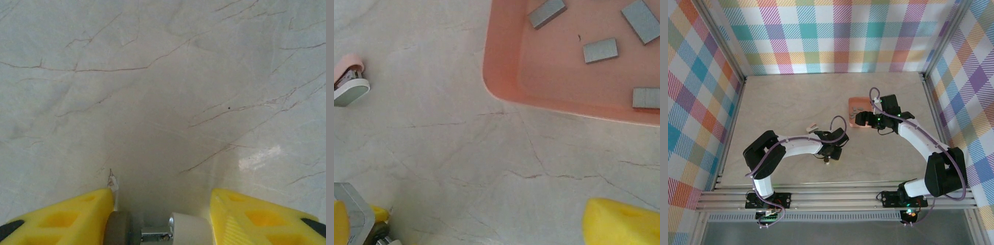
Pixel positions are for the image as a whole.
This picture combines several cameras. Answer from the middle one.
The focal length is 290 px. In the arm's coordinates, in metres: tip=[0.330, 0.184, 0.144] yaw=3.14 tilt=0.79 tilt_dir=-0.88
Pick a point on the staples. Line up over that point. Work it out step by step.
Staples: pixel (600, 50)
Going straight down, the gripper lands at: (564, 173)
Error right in the image ≈ 0.031 m
Error up in the image ≈ 0.081 m
Image right, in the arm's axes = (cos(yaw), sin(yaw)) = (cos(3.14), sin(3.14)) = (-1.000, 0.002)
Image up, in the arm's axes = (-sin(yaw), cos(yaw)) = (-0.002, -1.000)
Move = error right × image right + error up × image up = 0.031 × (-1.000, 0.002) + 0.081 × (-0.002, -1.000) = (-0.031, -0.081) m
Target = tip + move = (0.330, 0.184) + (-0.031, -0.081) = (0.299, 0.103) m
Length of the move = √((-0.031)² + (-0.081)²) = 0.087 m
Lined up before moving (within 0.02 m)? 0.087 ≥ 0.02, so no
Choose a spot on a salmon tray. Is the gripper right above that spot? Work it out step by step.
Salmon tray: pixel (521, 68)
Going straight down, the gripper lands at: (564, 173)
Error right in the image ≈ -0.026 m
Error up in the image ≈ 0.079 m
Image right, in the arm's axes = (cos(yaw), sin(yaw)) = (cos(3.14), sin(3.14)) = (-1.000, 0.002)
Image up, in the arm's axes = (-sin(yaw), cos(yaw)) = (-0.002, -1.000)
Move = error right × image right + error up × image up = -0.026 × (-1.000, 0.002) + 0.079 × (-0.002, -1.000) = (0.026, -0.079) m
Target = tip + move = (0.330, 0.184) + (0.026, -0.079) = (0.356, 0.105) m
Length of the move = √(0.026² + (-0.079)²) = 0.083 m
Lined up (within 0.02 m)? 0.083 ≥ 0.02, so no
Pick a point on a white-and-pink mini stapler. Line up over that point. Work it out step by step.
White-and-pink mini stapler: pixel (343, 84)
Going straight down, the gripper lands at: (564, 173)
Error right in the image ≈ -0.217 m
Error up in the image ≈ 0.085 m
Image right, in the arm's axes = (cos(yaw), sin(yaw)) = (cos(3.14), sin(3.14)) = (-1.000, 0.002)
Image up, in the arm's axes = (-sin(yaw), cos(yaw)) = (-0.002, -1.000)
Move = error right × image right + error up × image up = -0.217 × (-1.000, 0.002) + 0.085 × (-0.002, -1.000) = (0.217, -0.085) m
Target = tip + move = (0.330, 0.184) + (0.217, -0.085) = (0.547, 0.099) m
Length of the move = √(0.217² + (-0.085)²) = 0.233 m
Lined up before moving (within 0.02 m)? 0.233 ≥ 0.02, so no
